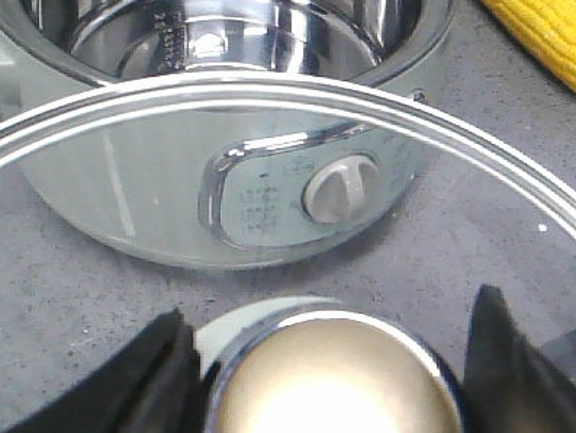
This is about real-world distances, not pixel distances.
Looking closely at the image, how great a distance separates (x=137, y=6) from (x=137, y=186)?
183 millimetres

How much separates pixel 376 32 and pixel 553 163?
0.497ft

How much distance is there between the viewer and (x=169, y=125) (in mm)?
299

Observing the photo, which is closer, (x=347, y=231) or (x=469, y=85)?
(x=347, y=231)

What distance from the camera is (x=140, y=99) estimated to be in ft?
0.608

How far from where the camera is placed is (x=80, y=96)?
180 millimetres

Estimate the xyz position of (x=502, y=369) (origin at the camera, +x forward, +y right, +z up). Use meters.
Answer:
(0.098, 0.030, -0.022)

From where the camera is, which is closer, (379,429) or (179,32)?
(379,429)

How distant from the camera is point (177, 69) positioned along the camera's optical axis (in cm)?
46.7

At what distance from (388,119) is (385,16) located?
0.820ft

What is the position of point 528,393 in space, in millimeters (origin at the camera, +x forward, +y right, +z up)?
(90, 31, -23)

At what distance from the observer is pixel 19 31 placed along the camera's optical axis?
1.043ft

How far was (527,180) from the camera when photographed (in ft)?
0.615

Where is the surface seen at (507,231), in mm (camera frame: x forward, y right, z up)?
(434, 136, -10)

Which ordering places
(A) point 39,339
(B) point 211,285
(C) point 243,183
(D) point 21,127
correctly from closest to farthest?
(D) point 21,127
(C) point 243,183
(A) point 39,339
(B) point 211,285

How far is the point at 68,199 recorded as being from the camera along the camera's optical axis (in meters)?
0.362

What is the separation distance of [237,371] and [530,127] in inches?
17.38

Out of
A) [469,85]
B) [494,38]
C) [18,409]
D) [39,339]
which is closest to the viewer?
[18,409]

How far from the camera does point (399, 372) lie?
0.103 meters

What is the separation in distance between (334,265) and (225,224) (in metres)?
0.098

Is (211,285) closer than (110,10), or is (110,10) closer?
(211,285)

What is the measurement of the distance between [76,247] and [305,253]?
0.130 meters

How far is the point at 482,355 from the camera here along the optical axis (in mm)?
106
